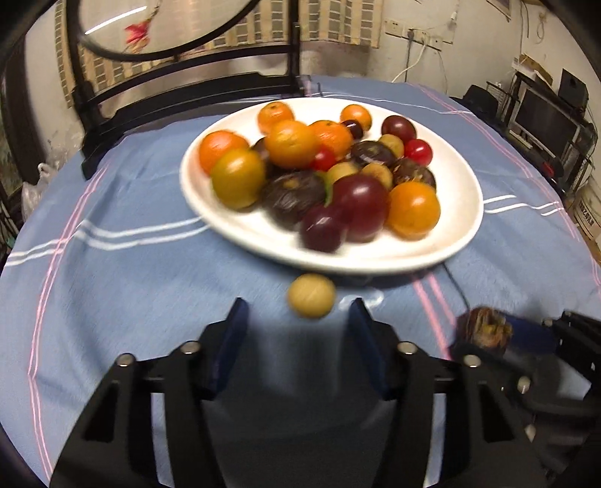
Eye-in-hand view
[INFO] the small yellow-green fruit at [311, 295] to point [203, 165] straight line: 12.2 cm.
[INFO] dist point [425, 112] to point [252, 154]: 40.5 cm.
[INFO] the small yellow-green fruit at [311, 295] compared to point [425, 112], nearer: The small yellow-green fruit at [311, 295].
